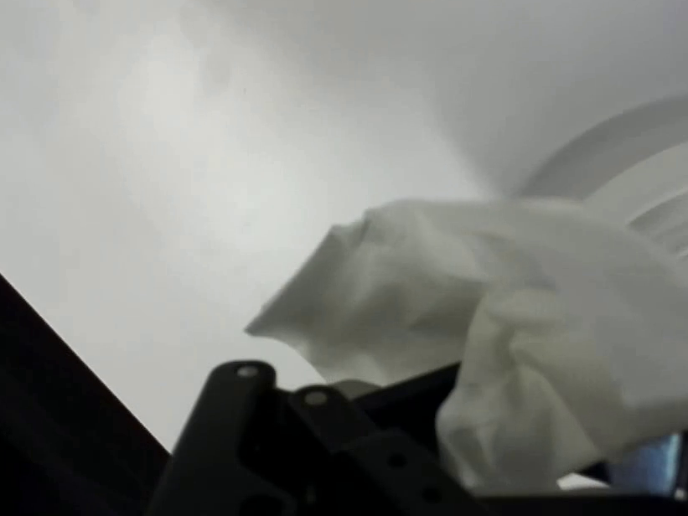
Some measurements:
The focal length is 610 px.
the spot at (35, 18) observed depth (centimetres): 22.3
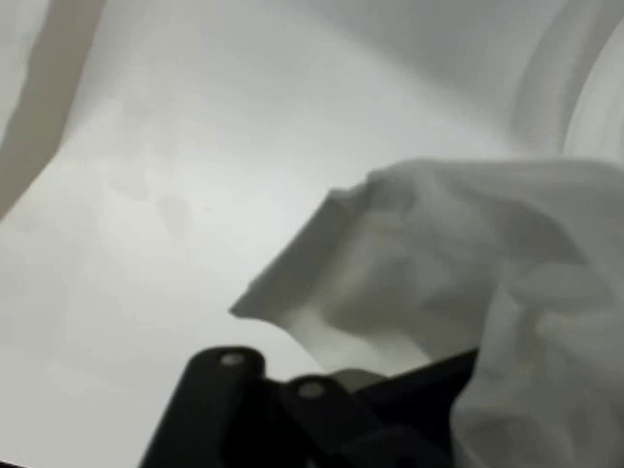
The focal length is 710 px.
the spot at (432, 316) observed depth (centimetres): 14.8
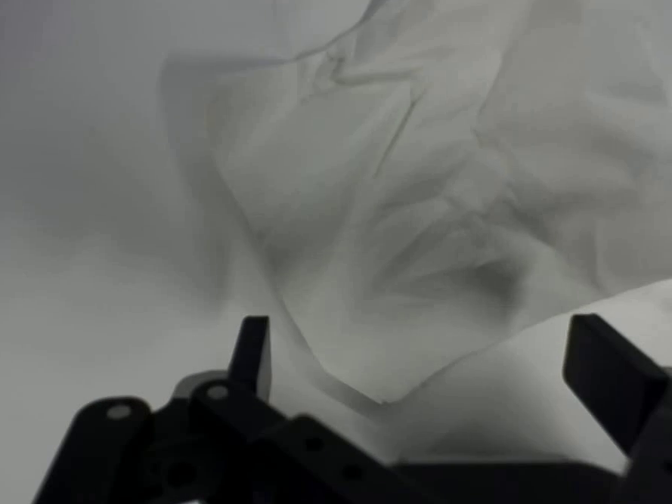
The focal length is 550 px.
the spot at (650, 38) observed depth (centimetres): 15.9
